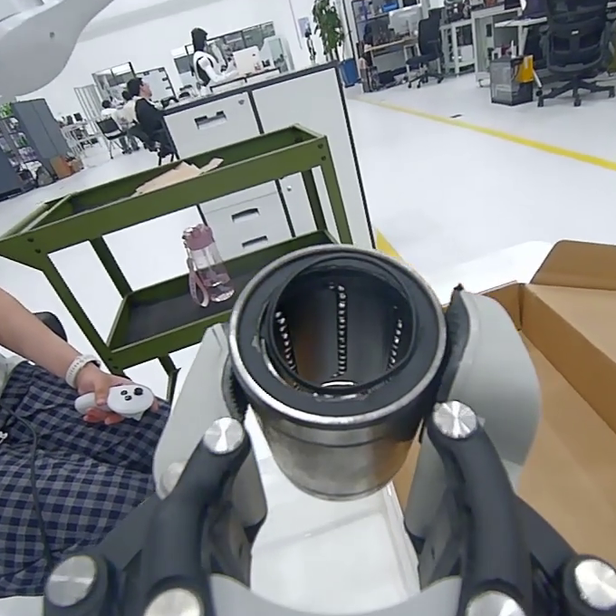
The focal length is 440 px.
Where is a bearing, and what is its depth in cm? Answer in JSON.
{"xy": [332, 409], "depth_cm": 9.8}
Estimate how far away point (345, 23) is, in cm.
565.2
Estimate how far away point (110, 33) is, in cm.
538.0
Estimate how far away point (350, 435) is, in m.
0.098
